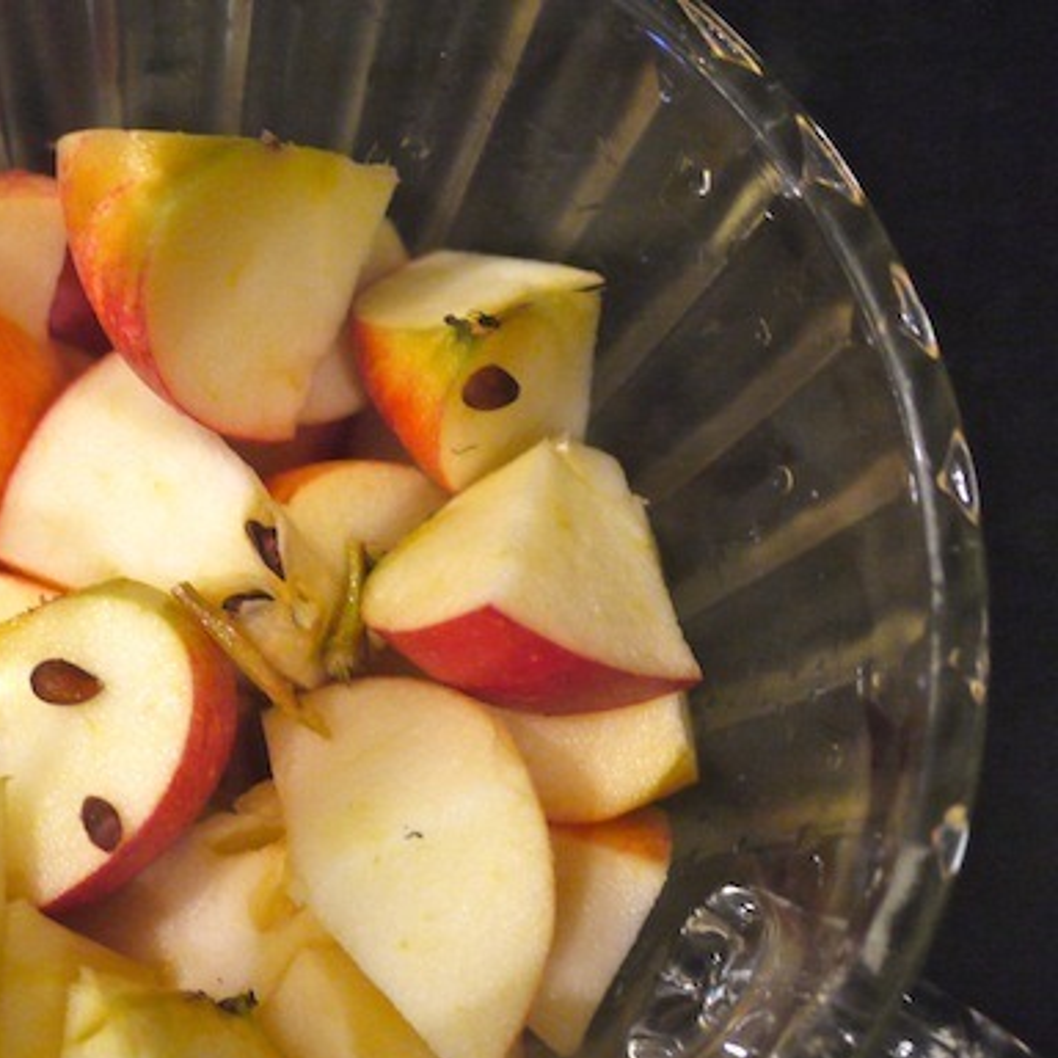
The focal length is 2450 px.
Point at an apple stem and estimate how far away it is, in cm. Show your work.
Pixel: (243, 654)
Opposite edges: (177, 585), (320, 731)
Span in pixels = √((320 - 177)² + (731 - 585)²) = 204 px
Actual span ≈ 2.4 cm
Distance = focal length × actual span / span in pixels = 2450 × 2.4 / 204 = 28.8 cm
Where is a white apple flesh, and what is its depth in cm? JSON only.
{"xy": [420, 855], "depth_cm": 27.8}
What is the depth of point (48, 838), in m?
0.284
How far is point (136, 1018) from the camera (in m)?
0.266
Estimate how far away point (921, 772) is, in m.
0.270
